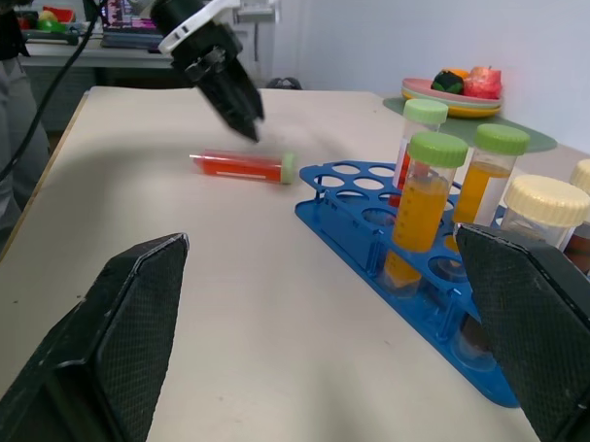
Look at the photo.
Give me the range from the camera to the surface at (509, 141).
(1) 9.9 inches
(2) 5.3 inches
1
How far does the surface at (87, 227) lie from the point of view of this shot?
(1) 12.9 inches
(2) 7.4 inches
1
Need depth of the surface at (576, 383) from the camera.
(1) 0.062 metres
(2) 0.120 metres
1
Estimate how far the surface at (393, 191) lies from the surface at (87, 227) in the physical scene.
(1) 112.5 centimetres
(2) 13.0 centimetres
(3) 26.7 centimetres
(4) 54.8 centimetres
3
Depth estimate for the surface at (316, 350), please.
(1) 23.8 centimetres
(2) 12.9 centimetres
1
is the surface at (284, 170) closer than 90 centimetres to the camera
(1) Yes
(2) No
1
